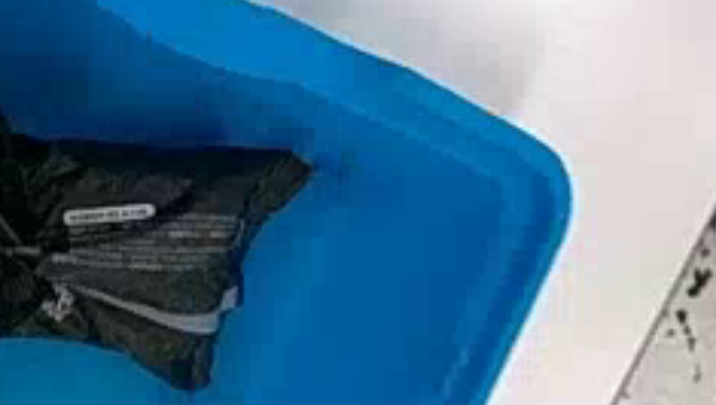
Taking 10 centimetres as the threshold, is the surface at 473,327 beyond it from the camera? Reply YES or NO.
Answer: YES
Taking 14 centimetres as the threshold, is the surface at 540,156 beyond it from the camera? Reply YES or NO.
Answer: YES
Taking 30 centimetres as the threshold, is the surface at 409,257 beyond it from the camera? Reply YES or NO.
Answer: NO
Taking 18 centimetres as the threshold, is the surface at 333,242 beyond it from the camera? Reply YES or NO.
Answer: YES
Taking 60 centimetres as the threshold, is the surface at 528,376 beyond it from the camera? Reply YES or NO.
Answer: NO
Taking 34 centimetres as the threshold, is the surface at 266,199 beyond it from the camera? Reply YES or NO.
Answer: NO
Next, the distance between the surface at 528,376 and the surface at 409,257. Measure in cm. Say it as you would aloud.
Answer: Fourteen centimetres
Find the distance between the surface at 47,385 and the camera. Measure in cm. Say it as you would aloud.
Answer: Twenty-two centimetres
